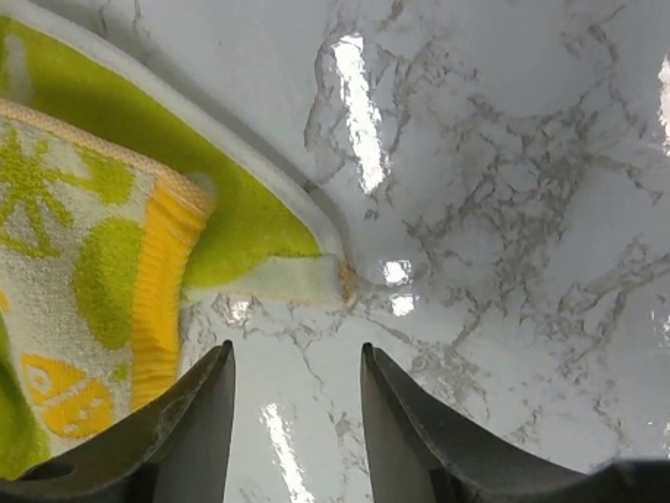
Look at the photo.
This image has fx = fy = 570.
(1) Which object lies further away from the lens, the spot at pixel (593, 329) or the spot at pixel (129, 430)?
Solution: spot at pixel (593, 329)
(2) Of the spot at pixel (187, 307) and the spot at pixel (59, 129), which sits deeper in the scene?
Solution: spot at pixel (187, 307)
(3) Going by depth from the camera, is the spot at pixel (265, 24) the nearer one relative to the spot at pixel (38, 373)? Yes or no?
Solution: Yes.
